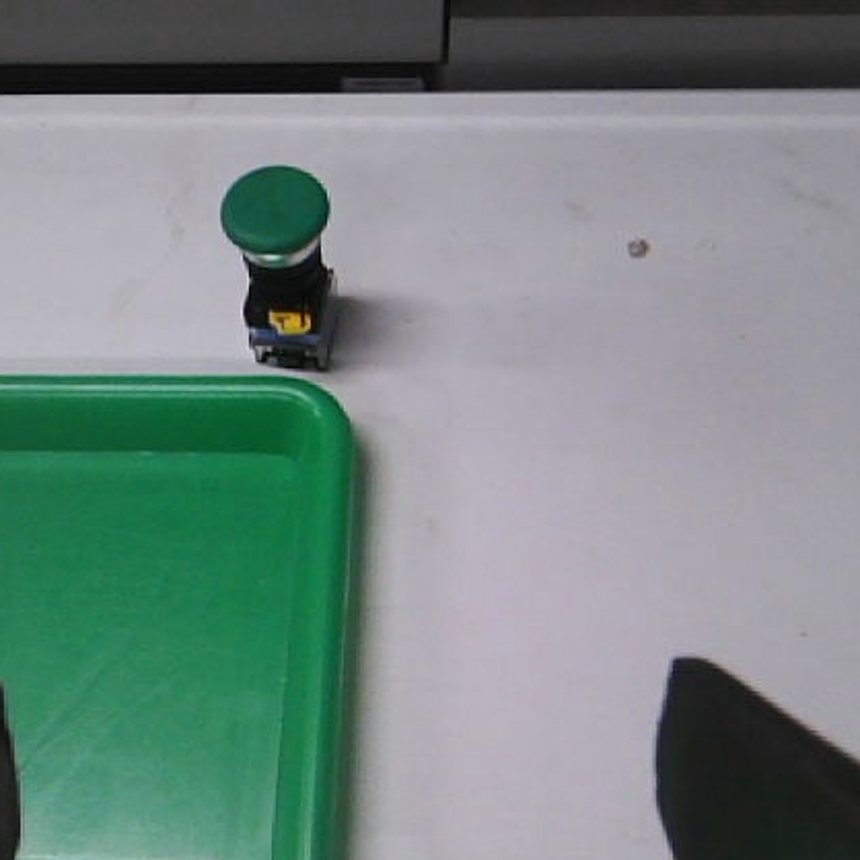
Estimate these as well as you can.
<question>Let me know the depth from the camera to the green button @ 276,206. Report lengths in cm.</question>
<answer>About 34.7 centimetres.</answer>
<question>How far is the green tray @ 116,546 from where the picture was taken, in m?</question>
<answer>Close to 0.372 metres.</answer>
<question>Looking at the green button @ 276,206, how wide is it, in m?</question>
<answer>Around 0.037 metres across.</answer>
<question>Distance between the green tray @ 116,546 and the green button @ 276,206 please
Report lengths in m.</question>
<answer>Around 0.136 metres, point to point.</answer>
